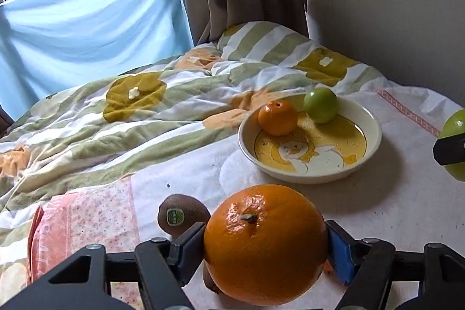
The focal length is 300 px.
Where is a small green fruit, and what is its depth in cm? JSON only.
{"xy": [320, 102], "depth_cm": 43.5}
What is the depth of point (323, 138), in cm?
43.4
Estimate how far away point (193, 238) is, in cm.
12.0
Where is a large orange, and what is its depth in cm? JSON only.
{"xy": [266, 237], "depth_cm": 11.6}
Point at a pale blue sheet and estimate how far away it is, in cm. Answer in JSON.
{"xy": [111, 19], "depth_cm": 125.1}
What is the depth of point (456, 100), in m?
0.861
